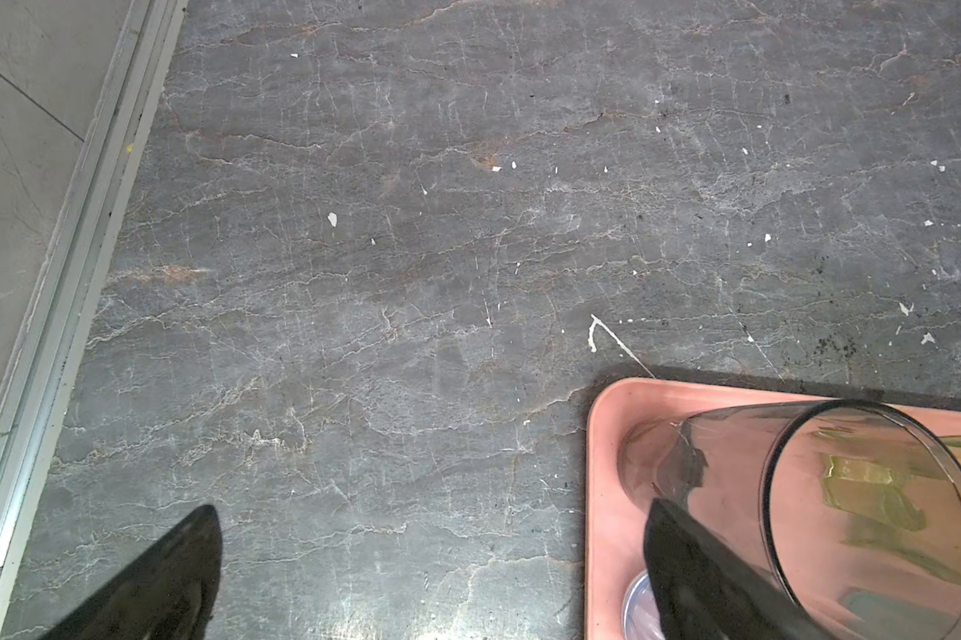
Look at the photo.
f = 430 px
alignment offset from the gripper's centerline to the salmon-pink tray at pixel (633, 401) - 5.4 inches to the right / 4.2 inches down
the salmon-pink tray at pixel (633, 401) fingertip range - 9.5 inches
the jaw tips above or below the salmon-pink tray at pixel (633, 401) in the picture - below
